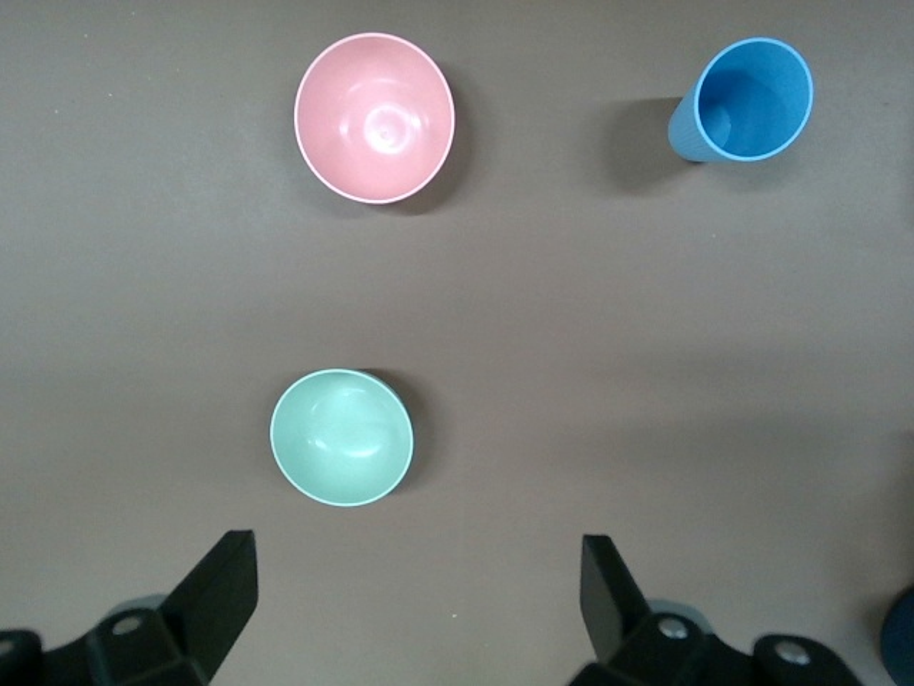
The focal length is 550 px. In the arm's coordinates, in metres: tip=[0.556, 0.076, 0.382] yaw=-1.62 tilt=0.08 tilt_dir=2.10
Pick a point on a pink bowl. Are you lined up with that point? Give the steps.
Pink bowl: at (373, 103)
Going straight down, the gripper lands at: (473, 342)
Gap right in the image ≈ -0.087 m
Gap up in the image ≈ 0.220 m
Image right, in the arm's axes = (cos(yaw), sin(yaw)) = (cos(-1.62), sin(-1.62)) = (-0.049, -0.999)
Image up, in the arm's axes = (-sin(yaw), cos(yaw)) = (0.999, -0.049)
Move = gap right × image right + gap up × image up = -0.087 × (-0.049, -0.999) + 0.220 × (0.999, -0.049) = (0.224, 0.076) m
New position = tip + move = (0.556, 0.076) + (0.224, 0.076) = (0.780, 0.152) m
Distance to move = √(0.224² + 0.076²) = 0.237 m
Lined up (within 0.02 m)? 0.237 ≥ 0.02, so no
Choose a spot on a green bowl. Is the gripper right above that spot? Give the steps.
Green bowl: at (340, 429)
Going straight down, the gripper lands at: (473, 342)
Gap right in the image ≈ -0.135 m
Gap up in the image ≈ -0.089 m
Image right, in the arm's axes = (cos(yaw), sin(yaw)) = (cos(-1.62), sin(-1.62)) = (-0.049, -0.999)
Image up, in the arm's axes = (-sin(yaw), cos(yaw)) = (0.999, -0.049)
Move = gap right × image right + gap up × image up = -0.135 × (-0.049, -0.999) + (-0.089) × (0.999, -0.049) = (-0.082, 0.139) m
New position = tip + move = (0.556, 0.076) + (-0.082, 0.139) = (0.474, 0.215) m
Distance to move = √((-0.082)² + 0.139²) = 0.161 m
Lined up (within 0.02 m)? 0.161 ≥ 0.02, so no
